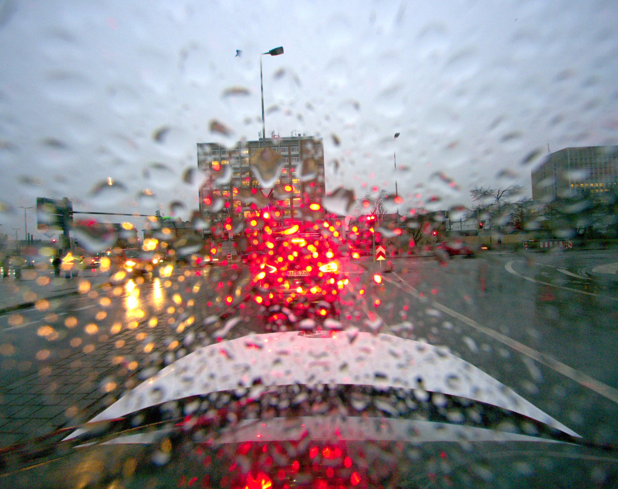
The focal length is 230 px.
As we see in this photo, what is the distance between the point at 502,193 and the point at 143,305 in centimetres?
5869

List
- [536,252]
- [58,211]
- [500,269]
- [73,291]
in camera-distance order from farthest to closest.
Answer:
[536,252] > [58,211] > [500,269] > [73,291]

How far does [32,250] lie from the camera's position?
52427 millimetres

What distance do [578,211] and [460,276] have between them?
189 ft

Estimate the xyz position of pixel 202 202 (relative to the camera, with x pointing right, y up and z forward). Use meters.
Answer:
(-37.39, 13.55, 78.26)

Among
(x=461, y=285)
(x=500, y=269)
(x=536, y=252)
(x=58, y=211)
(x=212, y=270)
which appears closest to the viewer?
(x=461, y=285)

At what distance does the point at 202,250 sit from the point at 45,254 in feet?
109

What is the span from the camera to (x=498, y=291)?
22.8 feet

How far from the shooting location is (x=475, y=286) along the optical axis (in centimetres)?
764

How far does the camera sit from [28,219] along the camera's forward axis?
52.4 m

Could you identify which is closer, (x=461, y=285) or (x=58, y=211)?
(x=461, y=285)

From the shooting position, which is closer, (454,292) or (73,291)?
(454,292)

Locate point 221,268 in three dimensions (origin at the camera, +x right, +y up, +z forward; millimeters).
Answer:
(-11340, -3006, 28471)

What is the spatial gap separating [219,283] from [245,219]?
1847 cm

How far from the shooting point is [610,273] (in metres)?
8.66

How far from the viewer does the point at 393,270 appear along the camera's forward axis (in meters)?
12.3

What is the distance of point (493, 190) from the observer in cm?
4508

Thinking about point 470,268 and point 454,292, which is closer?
point 454,292

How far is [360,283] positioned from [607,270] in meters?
10.1

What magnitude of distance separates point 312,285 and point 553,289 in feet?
24.7

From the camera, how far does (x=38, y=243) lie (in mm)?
53511

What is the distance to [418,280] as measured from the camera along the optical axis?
11822 millimetres

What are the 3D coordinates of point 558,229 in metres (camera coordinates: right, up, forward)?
(58.03, 3.23, 54.76)
